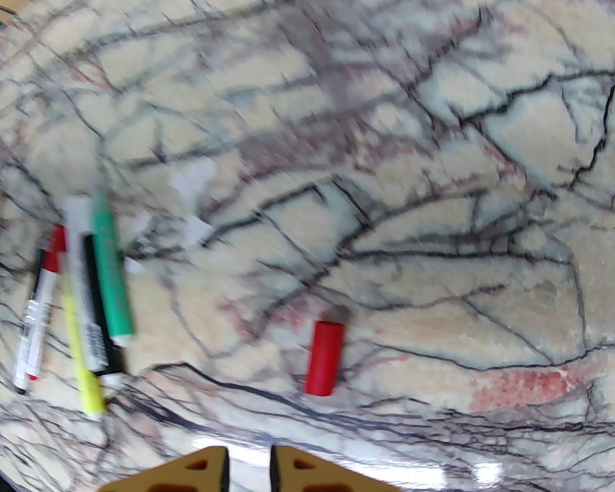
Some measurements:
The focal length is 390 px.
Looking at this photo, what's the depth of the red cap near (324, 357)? About 0.188 m
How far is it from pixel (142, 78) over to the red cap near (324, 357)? About 0.253 m
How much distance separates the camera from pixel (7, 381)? About 0.286 m
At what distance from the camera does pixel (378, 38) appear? About 0.215 m
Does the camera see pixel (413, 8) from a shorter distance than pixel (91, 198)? Yes
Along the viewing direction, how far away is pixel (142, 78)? About 0.272 m
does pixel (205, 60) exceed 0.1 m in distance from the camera Yes
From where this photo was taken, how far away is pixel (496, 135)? About 0.188 m
